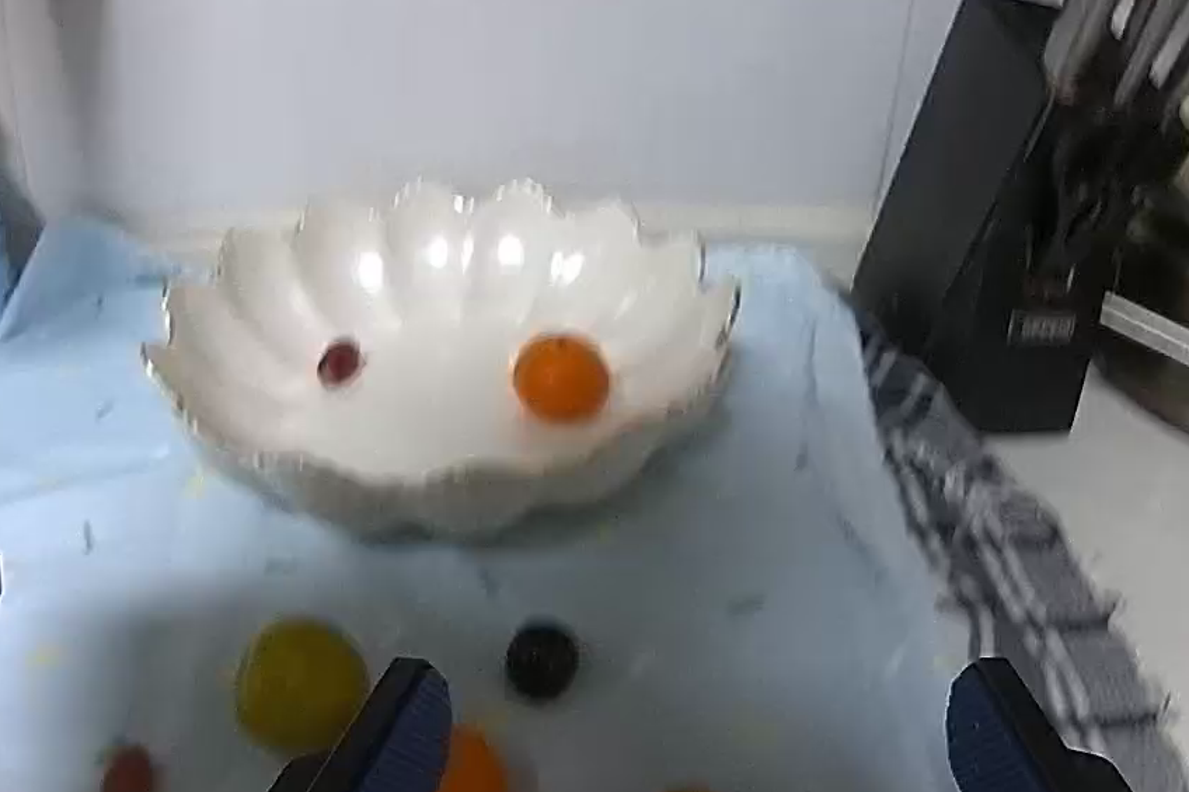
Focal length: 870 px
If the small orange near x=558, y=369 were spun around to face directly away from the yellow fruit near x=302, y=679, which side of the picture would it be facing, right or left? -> right
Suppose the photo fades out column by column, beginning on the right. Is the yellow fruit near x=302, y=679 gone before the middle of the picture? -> no
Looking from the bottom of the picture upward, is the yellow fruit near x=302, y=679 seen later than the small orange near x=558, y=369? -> no
